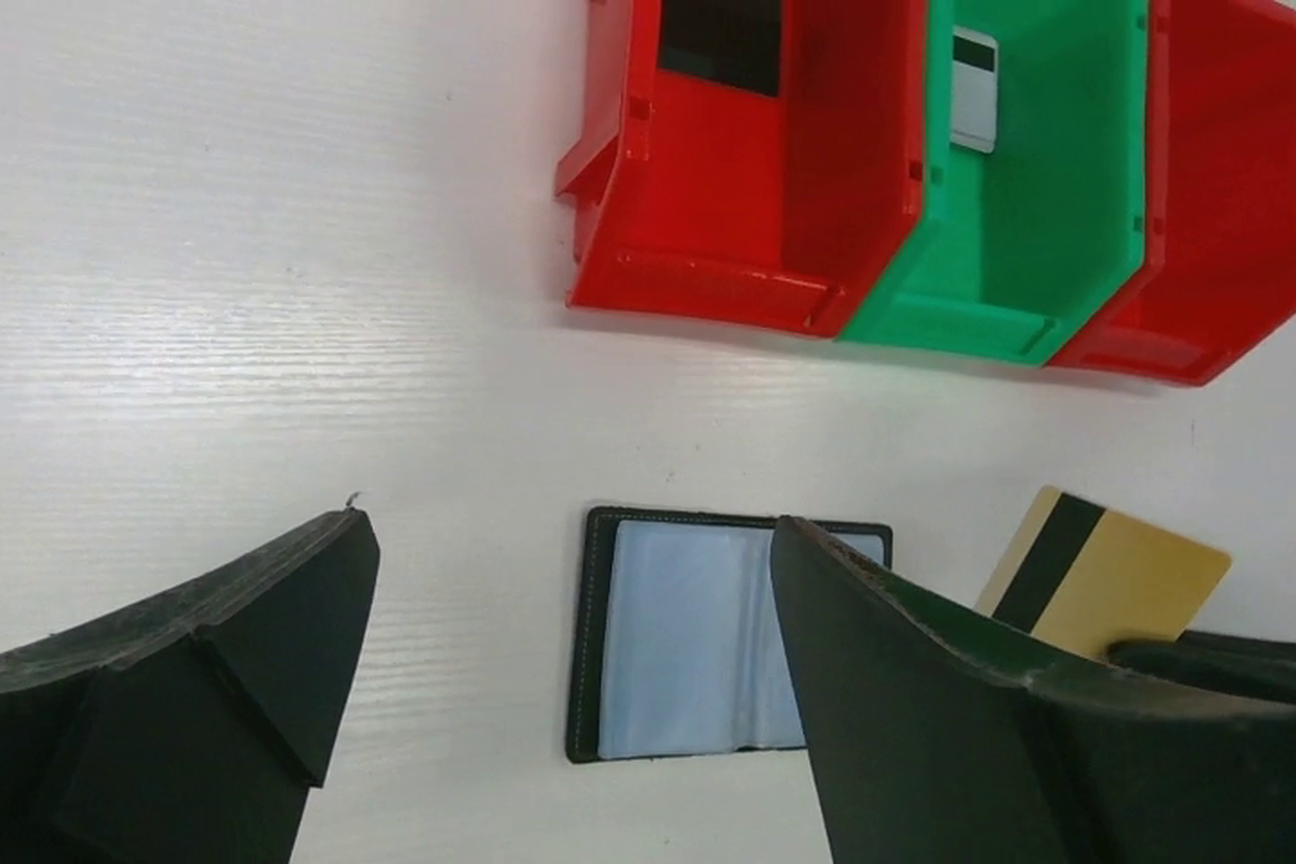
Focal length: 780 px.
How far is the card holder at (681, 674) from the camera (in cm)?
32.9
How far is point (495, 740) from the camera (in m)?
0.308
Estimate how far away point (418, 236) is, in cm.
30.1
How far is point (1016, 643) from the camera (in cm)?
8.4
